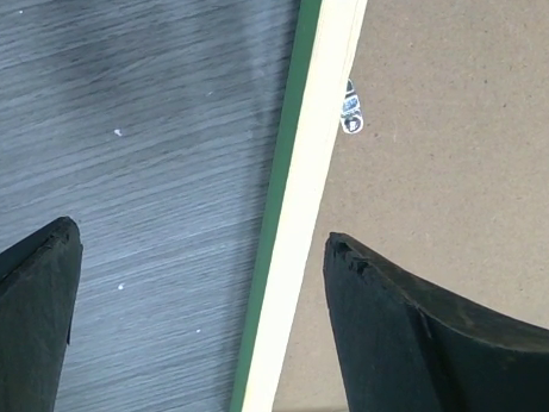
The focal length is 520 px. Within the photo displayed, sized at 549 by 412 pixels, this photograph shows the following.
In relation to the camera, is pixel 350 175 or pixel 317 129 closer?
pixel 317 129

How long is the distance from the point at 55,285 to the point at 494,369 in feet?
0.315

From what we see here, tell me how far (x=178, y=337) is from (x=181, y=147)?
100mm

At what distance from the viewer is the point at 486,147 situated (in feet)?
0.709

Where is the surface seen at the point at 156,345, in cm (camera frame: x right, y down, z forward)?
(-5.7, 6.7, 24.4)

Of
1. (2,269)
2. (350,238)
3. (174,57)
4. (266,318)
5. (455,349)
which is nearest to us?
(455,349)

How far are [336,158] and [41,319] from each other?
128mm

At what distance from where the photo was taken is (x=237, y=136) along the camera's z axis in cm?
19.6

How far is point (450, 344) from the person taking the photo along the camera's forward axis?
0.249 ft

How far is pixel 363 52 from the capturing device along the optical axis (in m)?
0.182

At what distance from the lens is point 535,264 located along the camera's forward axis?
10.34 inches

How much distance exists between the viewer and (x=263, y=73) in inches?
7.29

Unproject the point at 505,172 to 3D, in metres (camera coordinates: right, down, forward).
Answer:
(0.095, -0.015, 0.226)

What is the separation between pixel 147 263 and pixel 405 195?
0.112m

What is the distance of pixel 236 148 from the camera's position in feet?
0.651

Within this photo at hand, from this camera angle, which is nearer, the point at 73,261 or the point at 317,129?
the point at 73,261

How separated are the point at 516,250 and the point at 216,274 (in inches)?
5.51

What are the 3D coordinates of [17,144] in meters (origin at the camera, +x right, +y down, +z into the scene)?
(-0.093, -0.022, 0.176)

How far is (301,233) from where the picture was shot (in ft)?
0.684

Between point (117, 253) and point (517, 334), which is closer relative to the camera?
point (517, 334)

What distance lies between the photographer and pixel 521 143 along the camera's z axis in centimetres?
21.9

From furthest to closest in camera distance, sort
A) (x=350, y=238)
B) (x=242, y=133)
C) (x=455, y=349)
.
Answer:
(x=242, y=133) > (x=350, y=238) > (x=455, y=349)
